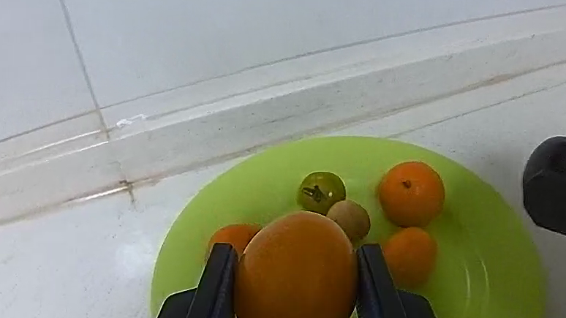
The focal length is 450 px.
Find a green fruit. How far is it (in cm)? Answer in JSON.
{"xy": [321, 191], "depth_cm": 27.0}
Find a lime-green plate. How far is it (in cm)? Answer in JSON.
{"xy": [499, 282], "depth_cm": 22.4}
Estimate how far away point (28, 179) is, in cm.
28.8
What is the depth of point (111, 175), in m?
0.312
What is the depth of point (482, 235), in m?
0.249
